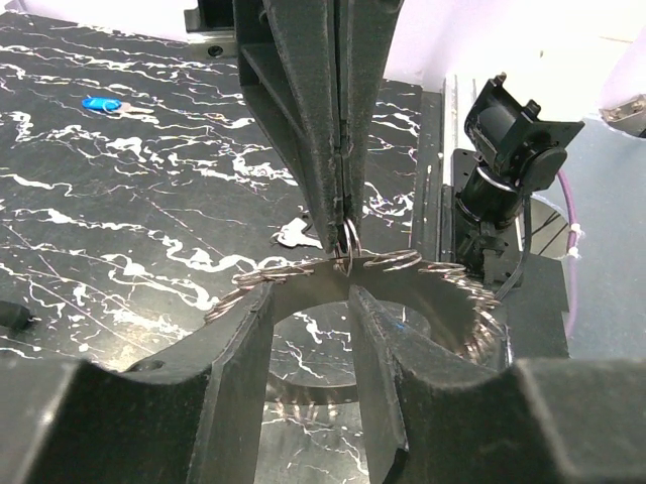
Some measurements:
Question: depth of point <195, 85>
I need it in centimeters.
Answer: Approx. 56.3 centimeters.

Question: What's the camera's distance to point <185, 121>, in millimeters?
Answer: Approx. 511 millimeters.

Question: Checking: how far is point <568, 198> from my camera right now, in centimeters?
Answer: Approx. 46.2 centimeters.

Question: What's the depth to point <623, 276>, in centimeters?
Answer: Approx. 41.4 centimeters.

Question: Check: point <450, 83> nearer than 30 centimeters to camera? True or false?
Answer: False.

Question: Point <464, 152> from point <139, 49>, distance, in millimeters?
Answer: Approx. 514 millimeters.

